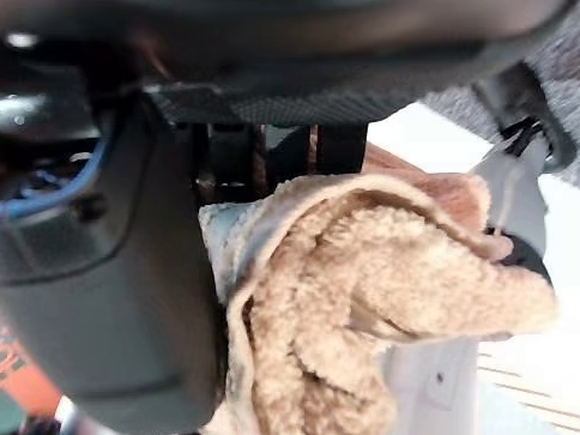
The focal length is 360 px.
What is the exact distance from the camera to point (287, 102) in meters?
0.07

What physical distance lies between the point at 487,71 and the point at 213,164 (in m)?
0.08

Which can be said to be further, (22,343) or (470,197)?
(470,197)

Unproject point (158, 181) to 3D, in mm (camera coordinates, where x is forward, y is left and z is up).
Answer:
(63, 24, 7)

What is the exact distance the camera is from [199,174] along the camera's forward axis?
119mm

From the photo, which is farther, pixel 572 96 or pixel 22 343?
pixel 572 96

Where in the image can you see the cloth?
(352,320)

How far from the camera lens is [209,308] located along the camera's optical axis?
0.08 m

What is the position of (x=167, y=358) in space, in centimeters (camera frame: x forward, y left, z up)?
(7.4, 2.6, -2.9)

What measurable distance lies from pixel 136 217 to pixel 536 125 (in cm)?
61.0

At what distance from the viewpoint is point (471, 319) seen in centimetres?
8.4

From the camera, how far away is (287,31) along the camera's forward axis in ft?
0.16

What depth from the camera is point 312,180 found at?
0.08 metres

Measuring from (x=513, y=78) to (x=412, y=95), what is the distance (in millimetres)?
576

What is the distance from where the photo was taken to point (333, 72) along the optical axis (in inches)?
2.15

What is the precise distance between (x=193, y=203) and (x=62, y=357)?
0.122 ft

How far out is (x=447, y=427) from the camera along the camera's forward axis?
25.3cm

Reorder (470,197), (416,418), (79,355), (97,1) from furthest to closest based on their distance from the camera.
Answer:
1. (416,418)
2. (470,197)
3. (79,355)
4. (97,1)
